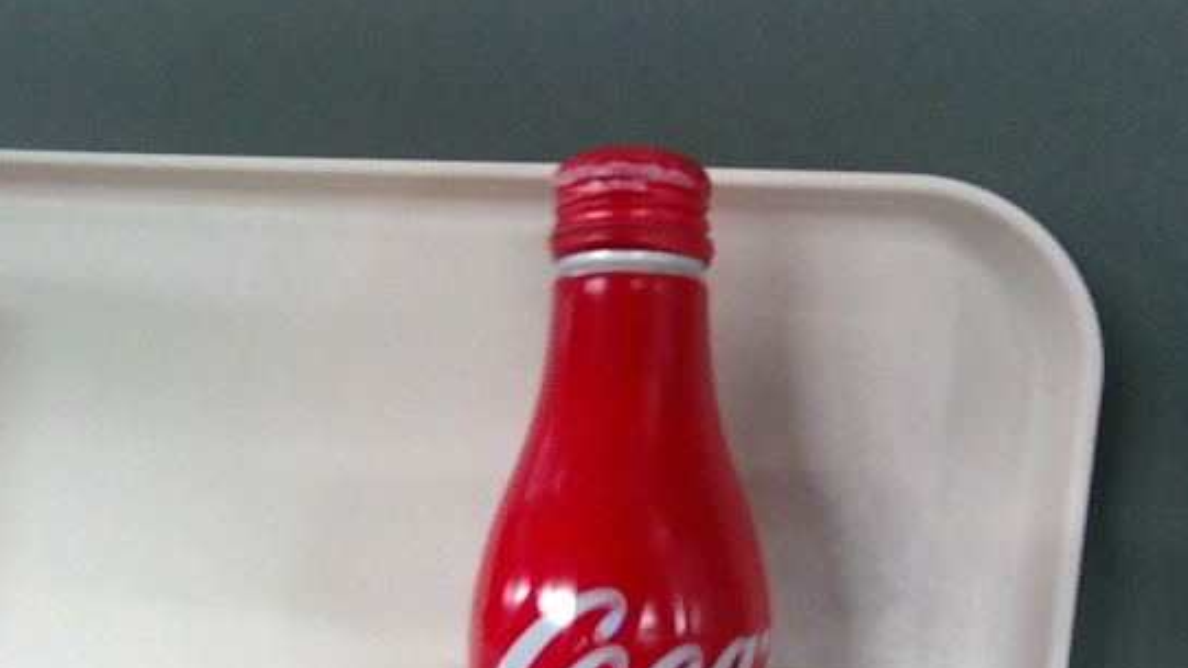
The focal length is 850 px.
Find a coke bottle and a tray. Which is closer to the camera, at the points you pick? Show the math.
Coke bottle: pixel (622, 633), depth ≈ 12.2 cm
Tray: pixel (209, 460), depth ≈ 20.8 cm
Depths: 12.2 < 20.8
Closer: coke bottle
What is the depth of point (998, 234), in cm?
15.7
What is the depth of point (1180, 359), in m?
0.155
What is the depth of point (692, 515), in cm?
12.9
